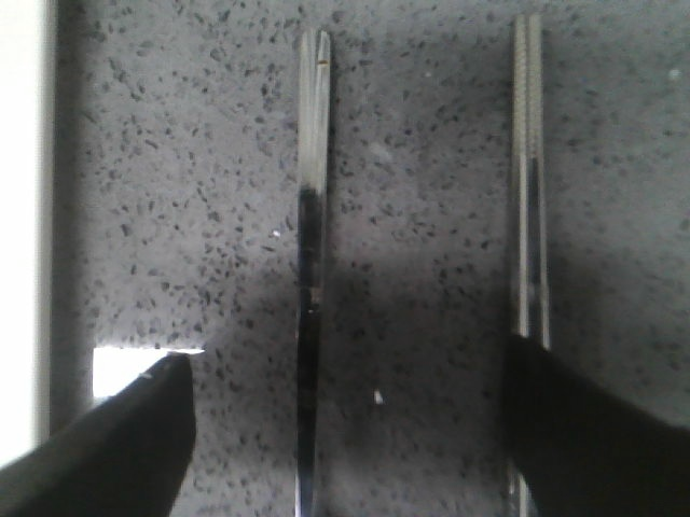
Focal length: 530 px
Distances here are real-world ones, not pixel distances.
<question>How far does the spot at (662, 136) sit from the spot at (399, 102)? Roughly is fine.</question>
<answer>0.07 m</answer>
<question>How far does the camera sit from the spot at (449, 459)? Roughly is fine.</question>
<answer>0.15 m</answer>
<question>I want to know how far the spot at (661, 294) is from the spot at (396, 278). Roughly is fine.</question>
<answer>0.07 m</answer>
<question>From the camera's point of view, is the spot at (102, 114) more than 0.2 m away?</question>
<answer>nope</answer>
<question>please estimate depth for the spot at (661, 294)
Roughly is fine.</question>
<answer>0.15 m</answer>
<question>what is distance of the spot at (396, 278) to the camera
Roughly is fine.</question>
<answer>0.15 m</answer>
